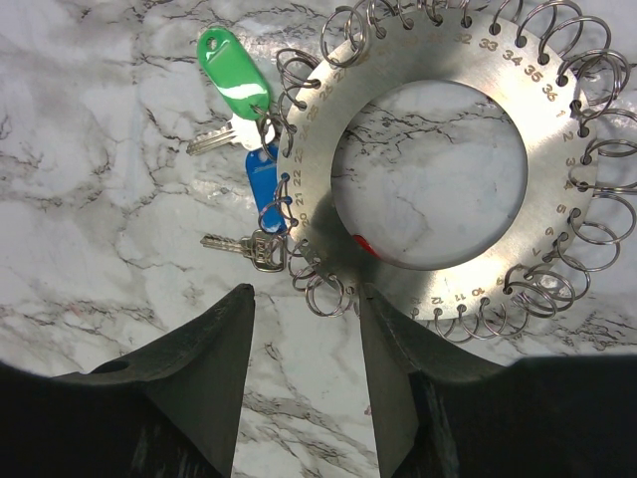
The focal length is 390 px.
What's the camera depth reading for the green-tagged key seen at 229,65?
That's 191 millimeters.
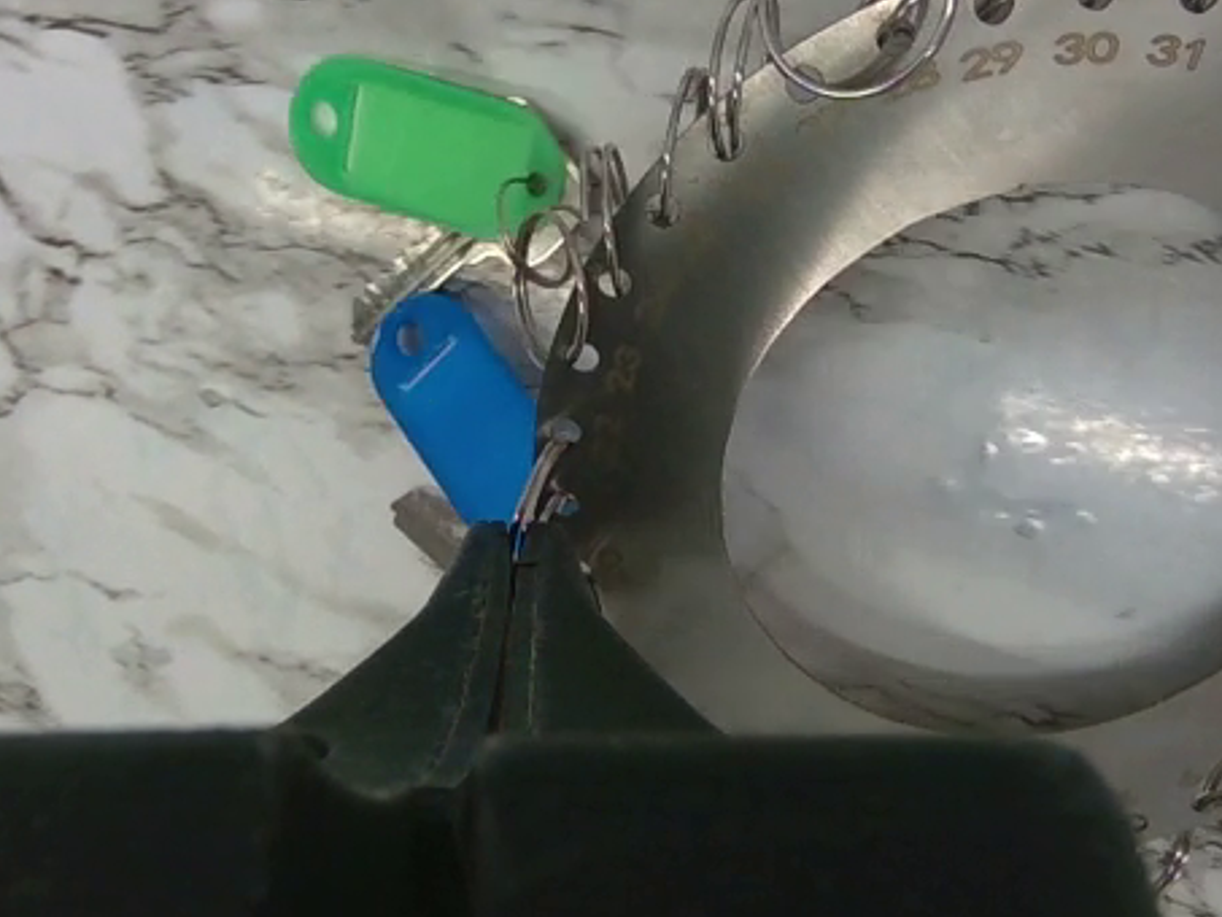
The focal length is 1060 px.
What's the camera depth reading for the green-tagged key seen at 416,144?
That's 166 millimeters.
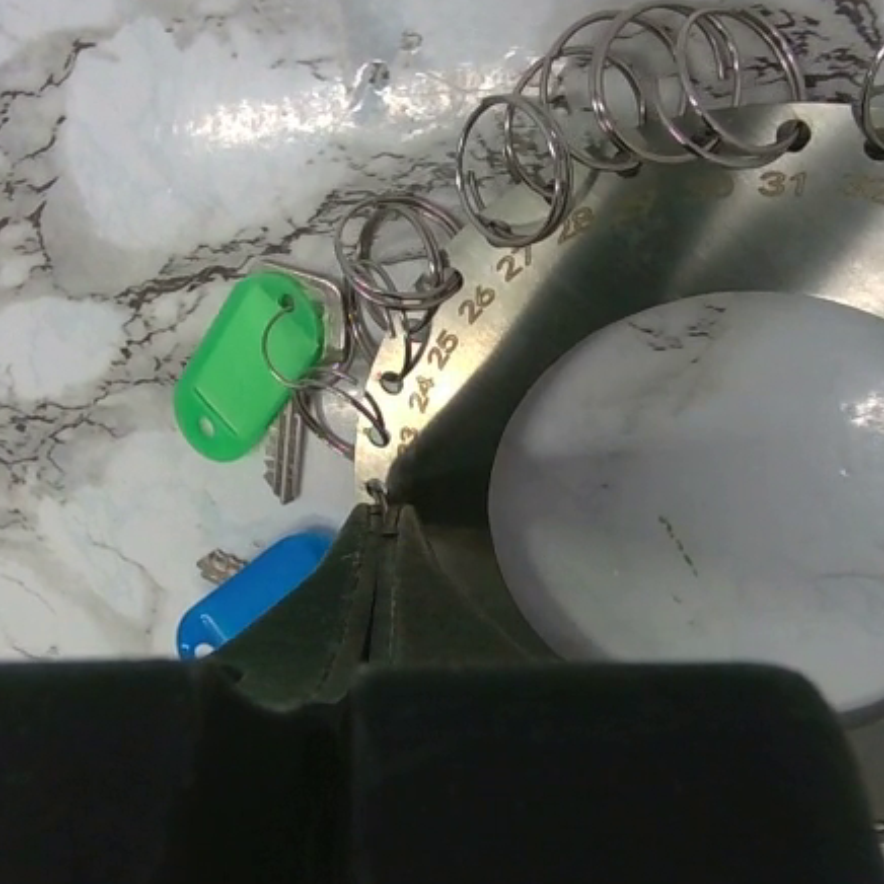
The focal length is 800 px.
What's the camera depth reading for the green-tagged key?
That's 165 millimeters.
